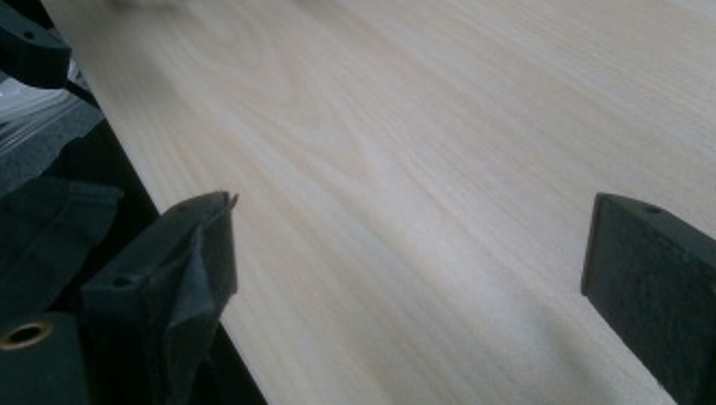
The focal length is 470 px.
The distance from the camera to pixel column 695, row 59 is 15.1cm.
The camera depth at pixel column 608, row 64 is 15.8cm.
Looking at pixel column 403, row 166 and pixel column 492, row 297, what sits nearer the lens is pixel column 492, row 297.
Pixel column 25, row 31 is at a depth of 15.8cm.
The distance between the lens and pixel column 525, row 183 is 14.2cm.
Pixel column 442, row 216 appears at a camera distance of 14.3cm.
Going straight from pixel column 695, row 59 to pixel column 442, row 216 covers 10.0cm.
